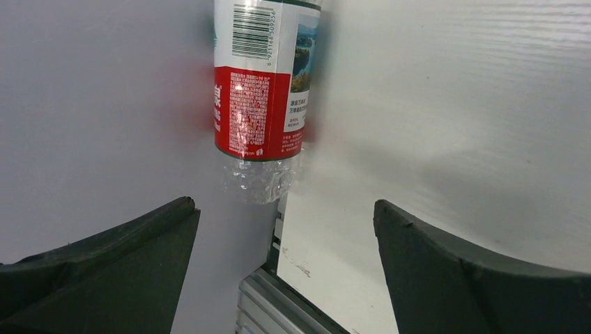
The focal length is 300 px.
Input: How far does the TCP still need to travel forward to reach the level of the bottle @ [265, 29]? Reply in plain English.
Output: Approx. 7.4 cm.
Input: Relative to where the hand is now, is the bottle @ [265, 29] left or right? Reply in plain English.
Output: Confirmed: left.
